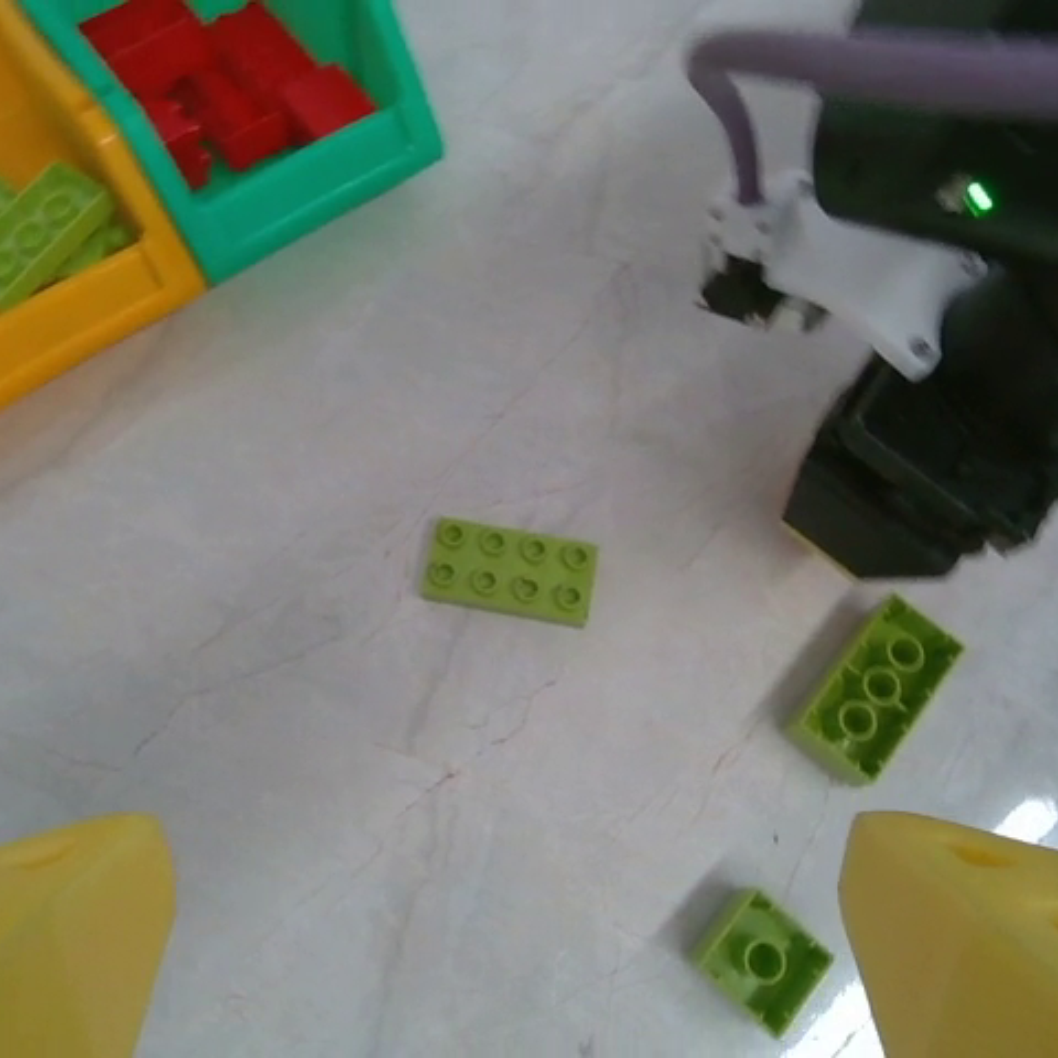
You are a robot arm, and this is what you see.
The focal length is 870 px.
What is the length of the flat eight-stud plate near 510,574 at its widest or tallest, whichever is longer? Tell me briefly.
Somewhere around 6.5 cm.
Measure the width of the long brick near 873,686 from the image. Tell me briefly.
Close to 3.3 cm.
How wide should I open the fingers to get around the flat eight-stud plate near 510,574? Tell me briefly.
Approximately 3.3 cm.
How long is it, the long brick near 873,686? Tell me briefly.
Maybe 6.7 cm.
Does the flat eight-stud plate near 510,574 or the small brick near 763,957 sit farther from the camera? Tell me briefly.
Looks like the flat eight-stud plate.
